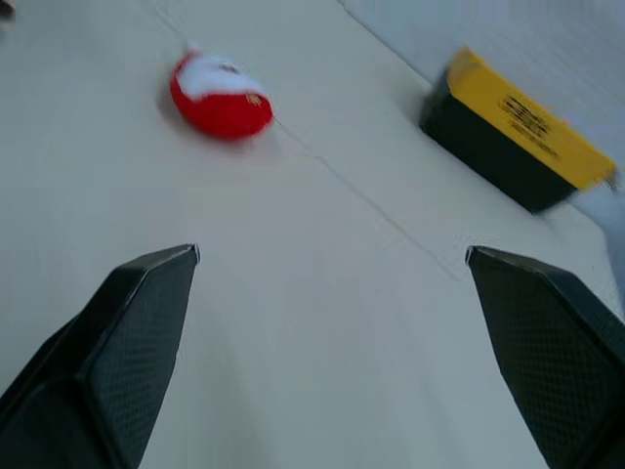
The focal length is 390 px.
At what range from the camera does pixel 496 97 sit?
1.415 ft

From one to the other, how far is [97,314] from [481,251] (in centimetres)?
8.4

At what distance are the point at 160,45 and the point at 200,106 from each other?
93 millimetres

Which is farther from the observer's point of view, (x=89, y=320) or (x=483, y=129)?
(x=483, y=129)

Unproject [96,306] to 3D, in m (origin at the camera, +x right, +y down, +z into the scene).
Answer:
(-0.035, 0.012, 0.063)

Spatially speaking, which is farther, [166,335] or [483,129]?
[483,129]

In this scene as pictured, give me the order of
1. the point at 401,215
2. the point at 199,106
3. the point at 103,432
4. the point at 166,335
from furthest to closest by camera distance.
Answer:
the point at 401,215, the point at 199,106, the point at 166,335, the point at 103,432

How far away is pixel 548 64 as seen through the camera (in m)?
0.591

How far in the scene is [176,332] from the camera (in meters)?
0.086

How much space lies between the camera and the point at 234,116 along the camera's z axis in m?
0.258

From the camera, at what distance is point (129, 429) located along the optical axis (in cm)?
6.4

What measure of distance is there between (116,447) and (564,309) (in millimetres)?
76

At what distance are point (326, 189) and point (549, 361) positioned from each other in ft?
0.820

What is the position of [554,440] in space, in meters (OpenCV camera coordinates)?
(0.043, 0.036, 0.066)

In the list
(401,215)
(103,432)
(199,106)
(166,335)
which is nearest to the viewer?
(103,432)

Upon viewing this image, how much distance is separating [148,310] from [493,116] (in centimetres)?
47.3

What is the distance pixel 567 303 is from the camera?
0.210 ft

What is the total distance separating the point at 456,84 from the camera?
1.443 ft

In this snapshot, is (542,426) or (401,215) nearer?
(542,426)

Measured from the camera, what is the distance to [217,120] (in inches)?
10.08

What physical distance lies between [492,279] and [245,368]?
0.408 ft

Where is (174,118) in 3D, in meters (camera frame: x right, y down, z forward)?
(-0.089, -0.077, 0.259)

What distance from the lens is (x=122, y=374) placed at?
62 mm
